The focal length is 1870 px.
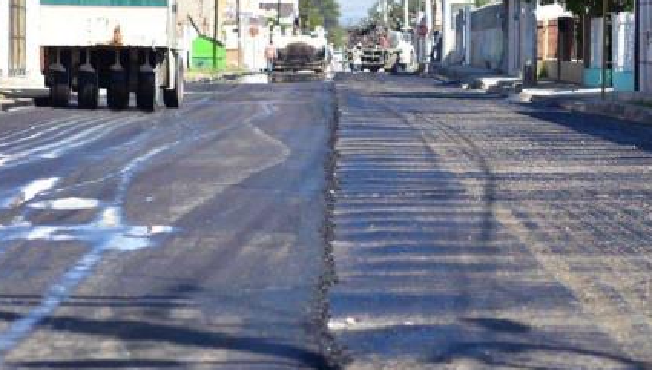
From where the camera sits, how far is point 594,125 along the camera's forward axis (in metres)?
27.6

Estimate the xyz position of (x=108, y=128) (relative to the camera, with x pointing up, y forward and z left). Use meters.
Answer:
(0.81, 26.70, 3.11)

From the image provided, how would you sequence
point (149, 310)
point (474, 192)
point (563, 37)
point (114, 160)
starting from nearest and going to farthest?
1. point (149, 310)
2. point (474, 192)
3. point (114, 160)
4. point (563, 37)

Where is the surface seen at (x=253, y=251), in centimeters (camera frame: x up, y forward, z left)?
(-39, 1115, 43)

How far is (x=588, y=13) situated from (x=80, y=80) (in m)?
23.0

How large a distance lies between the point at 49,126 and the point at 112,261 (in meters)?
17.1

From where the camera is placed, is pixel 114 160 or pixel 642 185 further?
pixel 114 160

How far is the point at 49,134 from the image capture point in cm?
2498

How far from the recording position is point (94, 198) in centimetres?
1459

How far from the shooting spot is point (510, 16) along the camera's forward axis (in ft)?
244

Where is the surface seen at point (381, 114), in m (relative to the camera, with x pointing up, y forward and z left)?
(1.17, 31.04, -0.92)

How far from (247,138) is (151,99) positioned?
11.2 meters

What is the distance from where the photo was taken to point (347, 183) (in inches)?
632

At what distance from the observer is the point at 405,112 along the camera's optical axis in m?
31.9

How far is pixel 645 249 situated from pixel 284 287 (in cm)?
261

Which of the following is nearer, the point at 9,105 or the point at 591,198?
the point at 591,198

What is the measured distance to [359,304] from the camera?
354 inches

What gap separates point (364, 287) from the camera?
377 inches

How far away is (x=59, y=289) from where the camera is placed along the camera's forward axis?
30.9ft

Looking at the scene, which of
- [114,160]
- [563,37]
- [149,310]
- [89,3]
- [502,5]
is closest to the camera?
[149,310]

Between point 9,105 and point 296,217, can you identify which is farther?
point 9,105

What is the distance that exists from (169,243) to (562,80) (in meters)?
48.3

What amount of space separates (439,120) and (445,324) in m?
20.6
